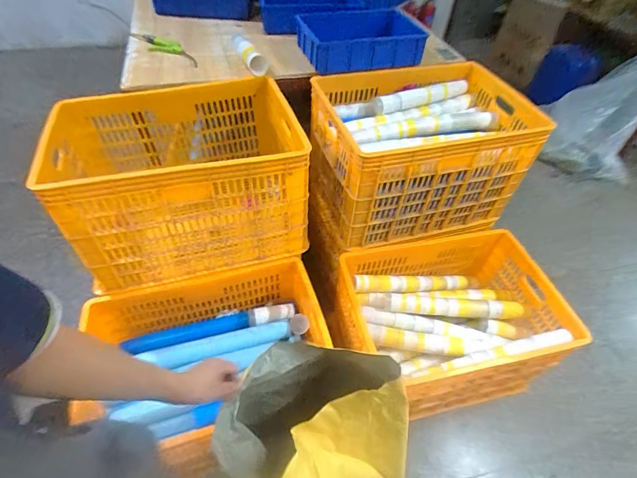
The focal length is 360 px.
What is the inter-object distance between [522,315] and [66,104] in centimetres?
152.3

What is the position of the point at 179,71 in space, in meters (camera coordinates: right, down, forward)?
(-0.437, -0.526, 1.147)

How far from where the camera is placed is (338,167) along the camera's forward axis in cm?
110.8

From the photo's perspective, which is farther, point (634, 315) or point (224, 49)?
point (634, 315)

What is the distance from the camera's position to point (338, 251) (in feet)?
4.442

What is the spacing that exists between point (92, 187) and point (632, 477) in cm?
173.1

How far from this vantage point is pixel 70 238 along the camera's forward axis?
88.1 centimetres

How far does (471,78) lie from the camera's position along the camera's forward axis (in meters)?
1.312

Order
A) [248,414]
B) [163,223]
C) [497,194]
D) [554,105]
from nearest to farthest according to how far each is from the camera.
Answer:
[248,414]
[163,223]
[497,194]
[554,105]

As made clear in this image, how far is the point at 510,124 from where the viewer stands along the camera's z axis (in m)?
1.235

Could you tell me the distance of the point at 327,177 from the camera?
1.192 metres

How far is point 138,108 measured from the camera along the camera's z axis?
43.85 inches

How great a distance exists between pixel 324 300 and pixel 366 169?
2.182ft

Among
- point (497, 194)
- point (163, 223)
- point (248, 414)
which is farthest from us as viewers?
point (497, 194)

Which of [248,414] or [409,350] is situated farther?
[409,350]

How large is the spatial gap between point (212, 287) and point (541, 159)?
2.023 m

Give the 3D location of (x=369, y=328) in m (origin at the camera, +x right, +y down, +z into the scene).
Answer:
(0.167, 0.292, 1.189)

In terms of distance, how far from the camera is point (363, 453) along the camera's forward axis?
0.756 metres

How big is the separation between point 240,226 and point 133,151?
44.4 centimetres

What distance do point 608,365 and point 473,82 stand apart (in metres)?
1.156

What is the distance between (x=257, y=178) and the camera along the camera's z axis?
91.6cm

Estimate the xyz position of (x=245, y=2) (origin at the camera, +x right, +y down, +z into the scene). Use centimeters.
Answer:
(-30.2, -97.3, 149.7)
